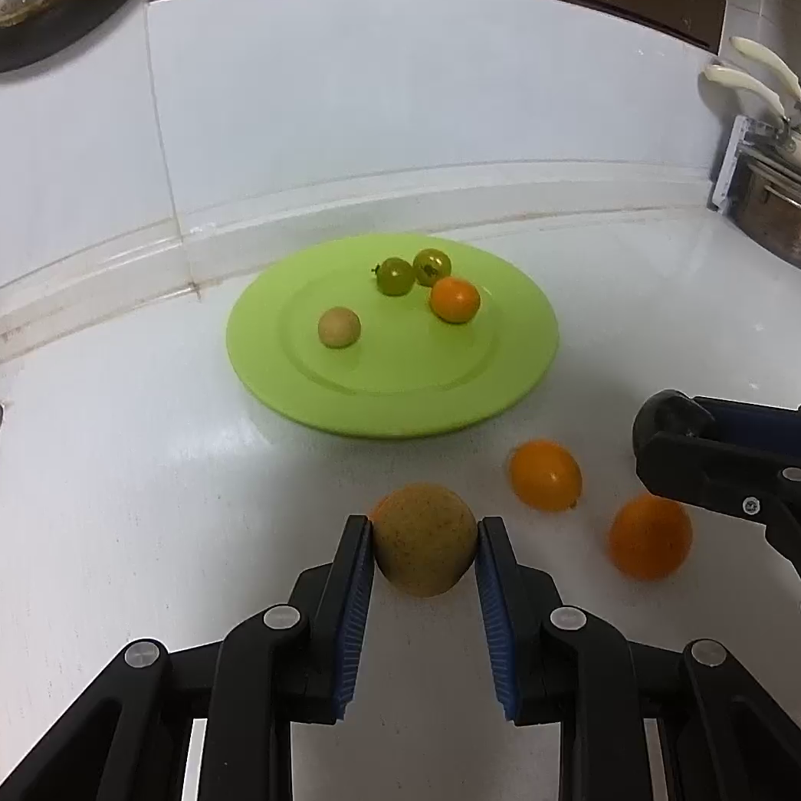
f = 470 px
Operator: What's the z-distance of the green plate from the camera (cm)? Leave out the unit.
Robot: 28.1
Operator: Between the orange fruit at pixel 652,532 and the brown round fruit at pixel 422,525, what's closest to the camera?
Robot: brown round fruit
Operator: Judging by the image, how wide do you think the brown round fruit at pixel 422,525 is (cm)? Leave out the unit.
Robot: 2.5
